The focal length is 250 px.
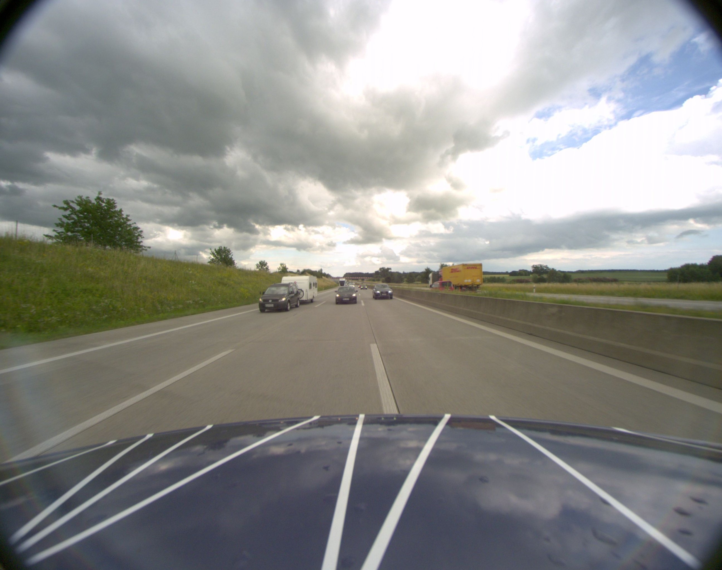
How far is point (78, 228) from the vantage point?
27295mm

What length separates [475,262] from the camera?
29.2m

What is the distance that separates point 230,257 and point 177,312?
129 ft

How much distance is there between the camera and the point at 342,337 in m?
8.08

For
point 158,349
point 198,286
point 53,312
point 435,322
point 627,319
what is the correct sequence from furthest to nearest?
1. point 198,286
2. point 53,312
3. point 435,322
4. point 158,349
5. point 627,319

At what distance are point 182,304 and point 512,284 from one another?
4915 cm

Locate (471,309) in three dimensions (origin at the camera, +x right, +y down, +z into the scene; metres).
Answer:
(4.69, 0.91, 10.86)

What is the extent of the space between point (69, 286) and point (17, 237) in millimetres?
7440

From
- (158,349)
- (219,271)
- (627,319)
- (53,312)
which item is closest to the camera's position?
(627,319)

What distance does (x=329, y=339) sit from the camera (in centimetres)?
771

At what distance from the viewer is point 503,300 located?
373 inches

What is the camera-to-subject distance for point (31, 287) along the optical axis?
41.7ft

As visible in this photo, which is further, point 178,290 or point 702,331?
point 178,290

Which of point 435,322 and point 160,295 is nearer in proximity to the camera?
point 435,322

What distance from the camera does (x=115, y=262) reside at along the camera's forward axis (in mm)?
21449

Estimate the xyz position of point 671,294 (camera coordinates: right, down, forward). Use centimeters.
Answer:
(2672, 59, 2191)

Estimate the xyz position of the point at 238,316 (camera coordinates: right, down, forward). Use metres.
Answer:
(-6.92, 1.63, 14.17)

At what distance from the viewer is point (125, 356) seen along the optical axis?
21.2 ft

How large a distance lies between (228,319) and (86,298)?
27.6 ft

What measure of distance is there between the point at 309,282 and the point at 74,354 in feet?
49.5

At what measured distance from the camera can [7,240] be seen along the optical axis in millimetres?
15825

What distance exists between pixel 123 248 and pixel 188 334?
29134 mm

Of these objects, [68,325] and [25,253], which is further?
[25,253]
